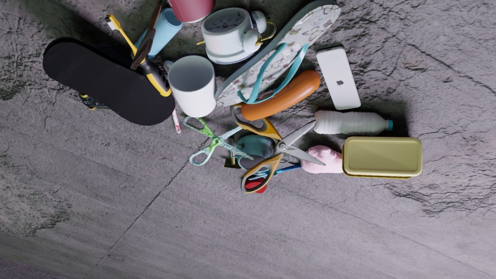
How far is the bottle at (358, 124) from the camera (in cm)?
74.9
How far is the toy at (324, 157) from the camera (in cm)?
85.5
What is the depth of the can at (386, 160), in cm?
75.7
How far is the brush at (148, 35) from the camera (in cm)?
59.3
